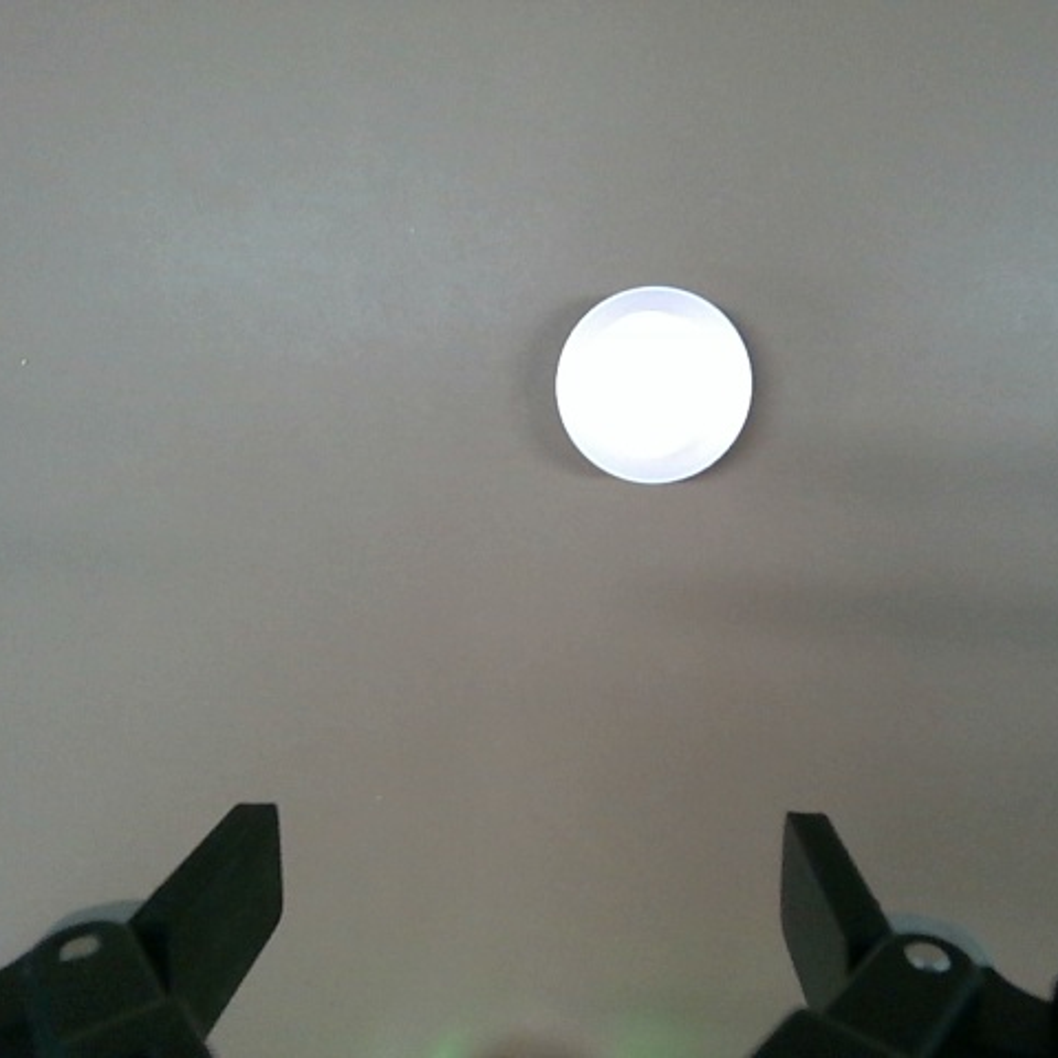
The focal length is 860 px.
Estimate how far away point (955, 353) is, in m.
0.557
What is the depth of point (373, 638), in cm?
61.9
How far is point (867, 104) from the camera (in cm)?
52.8
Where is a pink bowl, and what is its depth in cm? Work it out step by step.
Pixel: (653, 384)
Endpoints: (554, 385), (752, 385)
Apparent size = 752 − 554 = 198 px
Actual size ≈ 12.8 cm
Distance = focal length × actual size ÷ apparent size = 860 × 12.8 ÷ 198 = 55.6 cm
